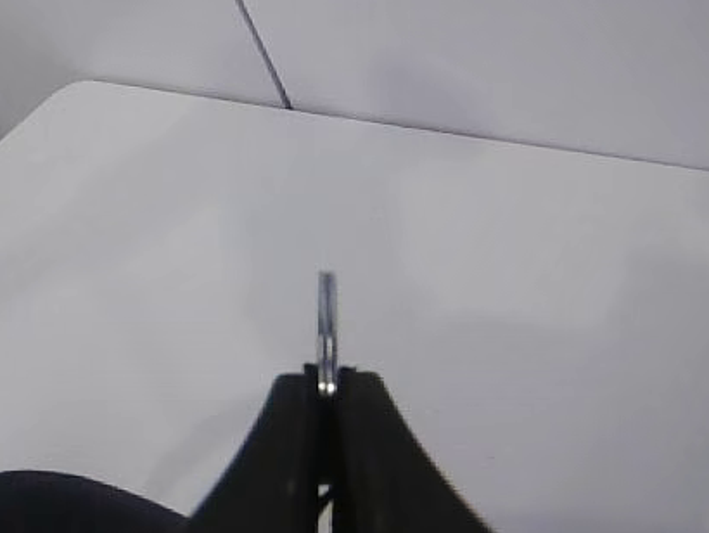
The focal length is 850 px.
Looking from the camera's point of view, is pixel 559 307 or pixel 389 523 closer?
pixel 389 523

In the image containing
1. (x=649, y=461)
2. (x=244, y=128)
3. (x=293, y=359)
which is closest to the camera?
(x=649, y=461)

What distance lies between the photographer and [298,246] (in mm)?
499

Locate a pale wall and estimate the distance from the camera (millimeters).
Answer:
(554, 2), 406 millimeters

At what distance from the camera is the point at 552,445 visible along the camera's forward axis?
0.359m

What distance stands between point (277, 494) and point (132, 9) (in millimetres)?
604

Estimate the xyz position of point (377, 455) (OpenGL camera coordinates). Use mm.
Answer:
(2, -20, -92)

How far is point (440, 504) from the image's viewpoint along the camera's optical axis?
0.275 feet

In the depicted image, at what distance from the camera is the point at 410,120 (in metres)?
0.536

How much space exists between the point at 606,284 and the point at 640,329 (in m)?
0.031

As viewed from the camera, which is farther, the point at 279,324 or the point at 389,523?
the point at 279,324

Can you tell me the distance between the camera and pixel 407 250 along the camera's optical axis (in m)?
0.466

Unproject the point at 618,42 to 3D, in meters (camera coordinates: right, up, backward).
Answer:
(0.124, 0.106, -0.403)

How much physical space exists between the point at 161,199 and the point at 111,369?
5.61 inches

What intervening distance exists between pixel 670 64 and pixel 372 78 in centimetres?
18.9

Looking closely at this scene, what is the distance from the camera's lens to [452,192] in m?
0.484

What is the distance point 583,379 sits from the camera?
0.375m

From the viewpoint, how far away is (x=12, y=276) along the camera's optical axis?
0.575 meters
